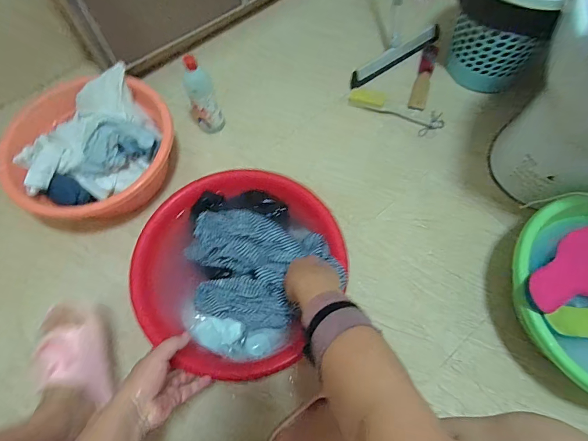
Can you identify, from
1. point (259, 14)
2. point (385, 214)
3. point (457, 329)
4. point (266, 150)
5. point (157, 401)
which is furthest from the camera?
point (259, 14)

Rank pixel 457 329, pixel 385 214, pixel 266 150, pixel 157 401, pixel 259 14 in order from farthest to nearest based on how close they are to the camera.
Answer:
pixel 259 14, pixel 266 150, pixel 385 214, pixel 457 329, pixel 157 401

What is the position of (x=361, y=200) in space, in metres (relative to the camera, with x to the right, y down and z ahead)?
(0.150, -0.044, 0.787)

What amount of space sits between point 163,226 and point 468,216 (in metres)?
0.616

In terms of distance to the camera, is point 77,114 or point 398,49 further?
point 398,49

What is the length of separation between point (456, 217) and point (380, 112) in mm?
316

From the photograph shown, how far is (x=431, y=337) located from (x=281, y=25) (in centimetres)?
86.6

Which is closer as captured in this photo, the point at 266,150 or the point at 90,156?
the point at 90,156

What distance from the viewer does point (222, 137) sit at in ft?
2.883

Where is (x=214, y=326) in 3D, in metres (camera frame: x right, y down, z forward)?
(-0.132, 0.177, 0.600)

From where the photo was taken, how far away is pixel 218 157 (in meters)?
0.857

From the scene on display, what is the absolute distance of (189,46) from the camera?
3.143 ft

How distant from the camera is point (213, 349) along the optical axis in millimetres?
587

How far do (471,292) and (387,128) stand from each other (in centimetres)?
42.2

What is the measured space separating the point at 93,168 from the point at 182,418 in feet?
1.660

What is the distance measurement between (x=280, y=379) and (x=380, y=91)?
0.702m

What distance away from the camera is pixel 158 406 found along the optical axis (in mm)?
429

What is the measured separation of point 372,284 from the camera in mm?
713

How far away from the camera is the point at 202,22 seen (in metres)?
0.924

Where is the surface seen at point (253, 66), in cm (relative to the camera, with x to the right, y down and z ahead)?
(-10.3, -40.1, 93.5)

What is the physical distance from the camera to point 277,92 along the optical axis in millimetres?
910

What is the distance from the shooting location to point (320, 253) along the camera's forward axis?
25.12 inches

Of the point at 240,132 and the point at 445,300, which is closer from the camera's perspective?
the point at 445,300
